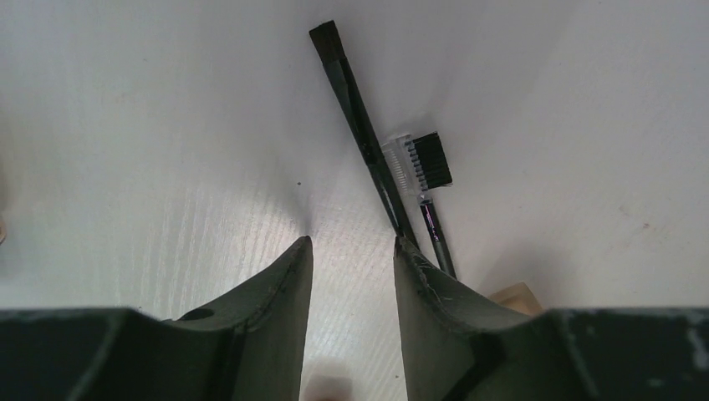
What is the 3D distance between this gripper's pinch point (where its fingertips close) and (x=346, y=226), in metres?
0.008

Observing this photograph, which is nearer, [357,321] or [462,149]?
[462,149]

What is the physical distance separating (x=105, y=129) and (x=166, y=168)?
0.023 m

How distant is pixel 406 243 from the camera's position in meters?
0.135

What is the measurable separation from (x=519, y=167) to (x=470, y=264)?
0.051m

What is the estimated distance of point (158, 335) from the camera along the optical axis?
0.127ft

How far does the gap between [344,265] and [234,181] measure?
2.39 inches

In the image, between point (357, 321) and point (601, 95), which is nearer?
point (601, 95)

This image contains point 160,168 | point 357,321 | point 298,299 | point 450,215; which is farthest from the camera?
point 357,321

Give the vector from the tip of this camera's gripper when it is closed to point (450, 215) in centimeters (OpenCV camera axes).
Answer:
(4.2, -1.2, 0.4)

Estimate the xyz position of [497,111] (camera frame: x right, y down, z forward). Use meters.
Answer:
(0.052, -0.033, 0.132)

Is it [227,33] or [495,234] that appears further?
[495,234]

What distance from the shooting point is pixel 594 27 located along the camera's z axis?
0.391 feet

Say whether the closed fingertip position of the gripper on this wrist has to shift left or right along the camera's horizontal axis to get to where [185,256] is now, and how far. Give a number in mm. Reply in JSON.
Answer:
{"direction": "left", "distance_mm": 72}

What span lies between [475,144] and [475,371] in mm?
101

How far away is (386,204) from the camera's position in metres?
0.143

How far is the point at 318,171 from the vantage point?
13.8cm

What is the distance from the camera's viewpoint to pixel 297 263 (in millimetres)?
111

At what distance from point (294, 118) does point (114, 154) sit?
6.6 centimetres

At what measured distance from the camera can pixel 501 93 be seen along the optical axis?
0.420 ft

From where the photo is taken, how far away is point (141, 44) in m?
0.110

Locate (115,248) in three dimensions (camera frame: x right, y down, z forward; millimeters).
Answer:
(-100, 19, 147)

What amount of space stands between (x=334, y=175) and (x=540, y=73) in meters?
0.082

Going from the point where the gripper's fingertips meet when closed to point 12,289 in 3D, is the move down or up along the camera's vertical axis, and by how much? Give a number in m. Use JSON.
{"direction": "down", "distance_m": 0.020}

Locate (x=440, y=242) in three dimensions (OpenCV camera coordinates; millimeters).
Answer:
(37, 18, 158)

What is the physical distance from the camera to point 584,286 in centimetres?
18.4

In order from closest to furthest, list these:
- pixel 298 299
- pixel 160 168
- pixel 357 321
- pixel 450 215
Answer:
pixel 298 299
pixel 160 168
pixel 450 215
pixel 357 321
